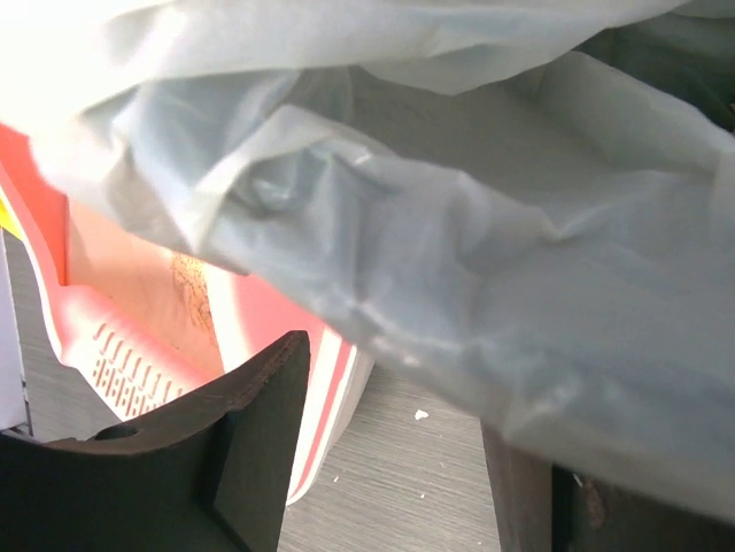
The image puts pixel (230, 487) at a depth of 8 centimeters.
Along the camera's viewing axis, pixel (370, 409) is 37 centimeters out.
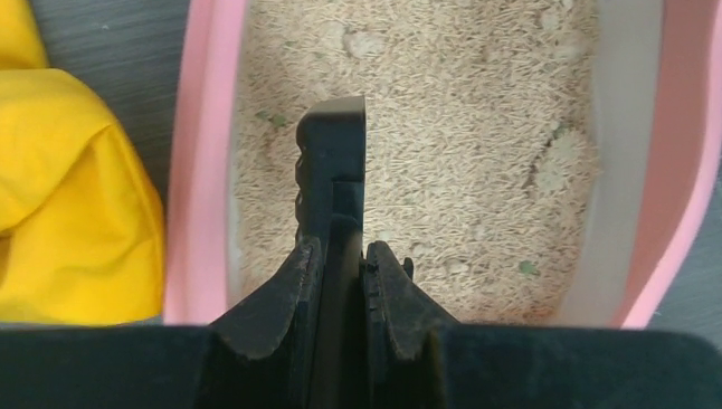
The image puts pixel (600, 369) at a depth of 3 centimeters.
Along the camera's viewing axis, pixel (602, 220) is 33 centimeters out.
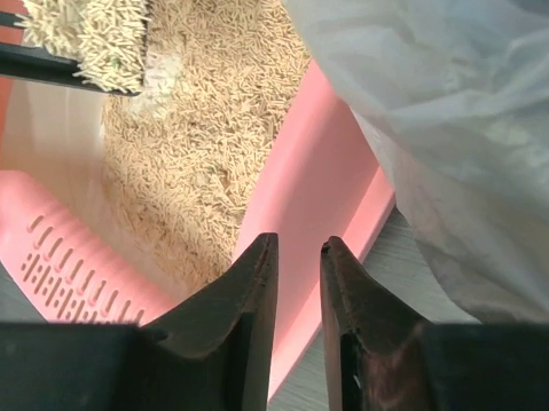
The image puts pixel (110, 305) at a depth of 33 centimeters.
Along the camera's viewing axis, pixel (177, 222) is 39 centimeters out.
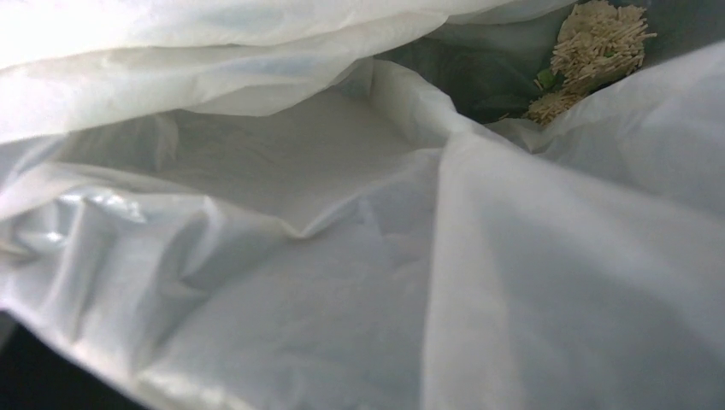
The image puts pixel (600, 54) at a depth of 18 centimeters.
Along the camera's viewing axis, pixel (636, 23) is 18 centimeters out.
